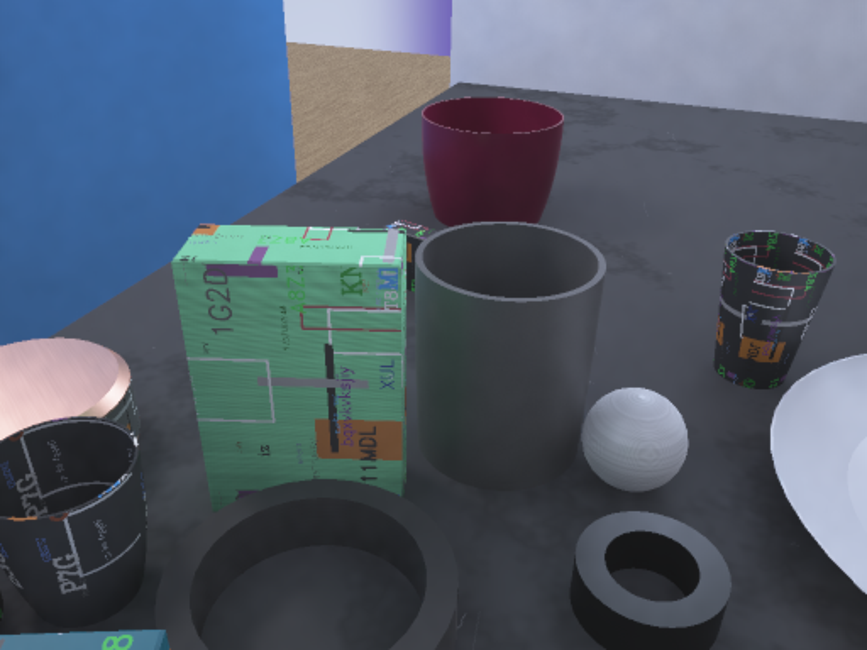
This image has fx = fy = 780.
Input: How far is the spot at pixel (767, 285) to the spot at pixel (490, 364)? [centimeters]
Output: 15.4 cm
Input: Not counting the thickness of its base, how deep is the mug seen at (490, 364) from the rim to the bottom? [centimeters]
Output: 8.6 cm
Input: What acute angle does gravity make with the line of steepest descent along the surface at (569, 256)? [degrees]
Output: 0 deg
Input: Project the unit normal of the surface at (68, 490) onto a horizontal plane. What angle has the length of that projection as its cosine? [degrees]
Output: 8 deg
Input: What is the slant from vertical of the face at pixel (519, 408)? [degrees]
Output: 1 deg
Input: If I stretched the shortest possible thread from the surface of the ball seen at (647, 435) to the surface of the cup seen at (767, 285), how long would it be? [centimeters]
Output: 7.9 cm
